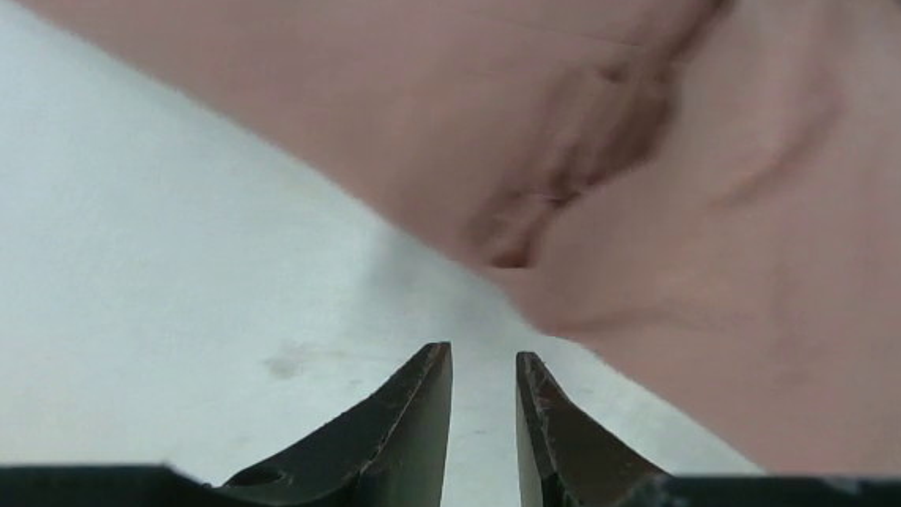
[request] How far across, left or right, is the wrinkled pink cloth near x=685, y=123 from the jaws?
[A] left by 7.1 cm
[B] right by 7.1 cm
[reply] B
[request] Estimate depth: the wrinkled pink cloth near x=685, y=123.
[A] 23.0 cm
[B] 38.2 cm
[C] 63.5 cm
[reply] A
